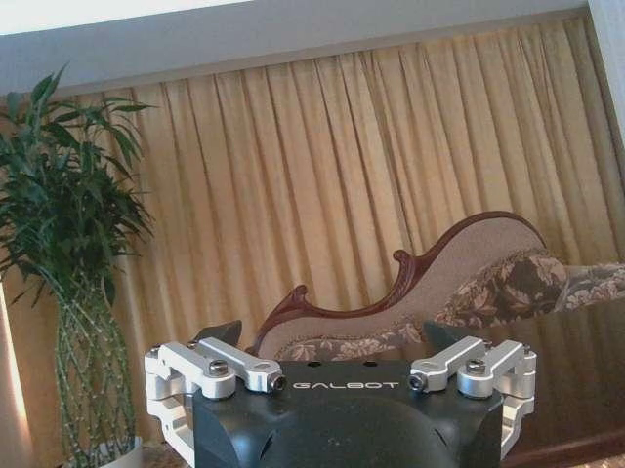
- So how far away from us is the surface at (x=463, y=59) in this picture? (in m)
- 2.67m
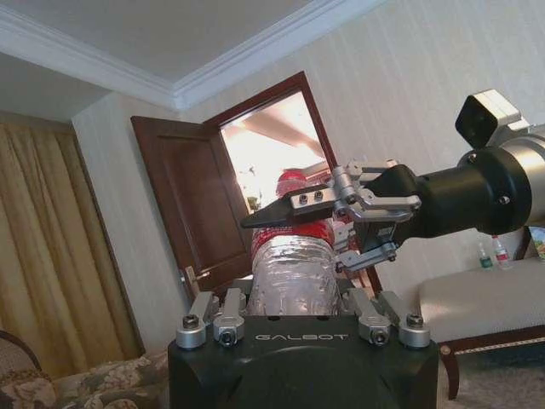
- So how far away from us is the surface at (x=101, y=130) in this picture? (in m)
- 2.22m
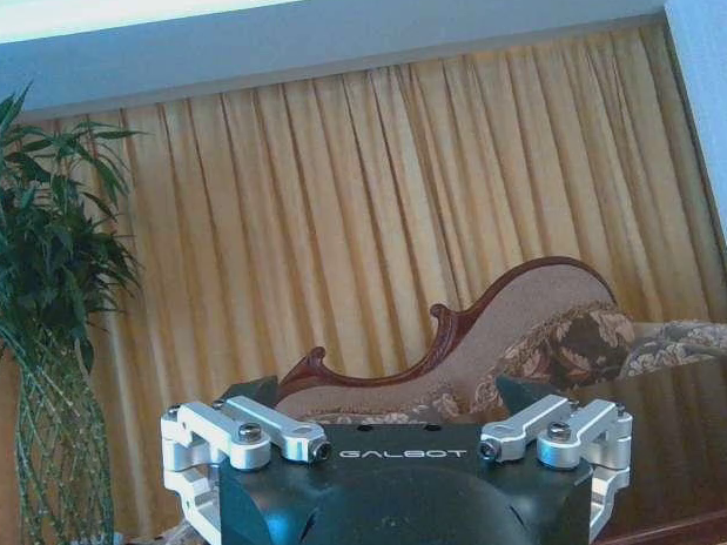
- So how far away from us is the surface at (x=304, y=33) in this picture? (in m)
- 2.06m
